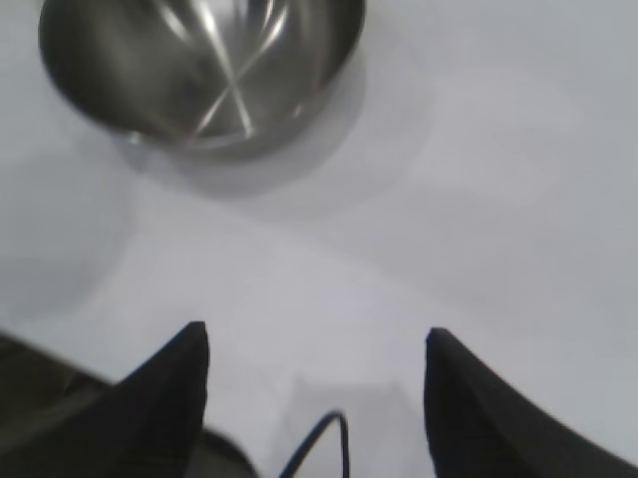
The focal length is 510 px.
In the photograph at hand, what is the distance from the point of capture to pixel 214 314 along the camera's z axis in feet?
1.138

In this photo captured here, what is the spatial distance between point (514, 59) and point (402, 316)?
222 millimetres

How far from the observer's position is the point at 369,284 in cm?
34.6

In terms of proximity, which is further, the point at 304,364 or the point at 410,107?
the point at 410,107

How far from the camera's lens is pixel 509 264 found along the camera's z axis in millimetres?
343

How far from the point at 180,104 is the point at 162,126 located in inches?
1.01

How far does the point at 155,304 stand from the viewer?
35.3 cm

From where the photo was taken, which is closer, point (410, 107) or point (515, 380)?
point (515, 380)

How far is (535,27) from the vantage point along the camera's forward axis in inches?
16.13

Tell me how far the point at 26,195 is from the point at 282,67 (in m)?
0.222

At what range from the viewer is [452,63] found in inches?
15.90

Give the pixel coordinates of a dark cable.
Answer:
[335,416]

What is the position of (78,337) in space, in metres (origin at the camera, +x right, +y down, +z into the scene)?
(-0.165, 0.074, 0.349)

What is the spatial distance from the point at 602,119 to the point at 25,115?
1.464 ft

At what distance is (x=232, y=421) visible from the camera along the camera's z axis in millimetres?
321

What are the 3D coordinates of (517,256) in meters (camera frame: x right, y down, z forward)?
(0.131, 0.019, 0.344)

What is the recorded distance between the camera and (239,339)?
340 mm

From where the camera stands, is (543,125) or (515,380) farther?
(543,125)
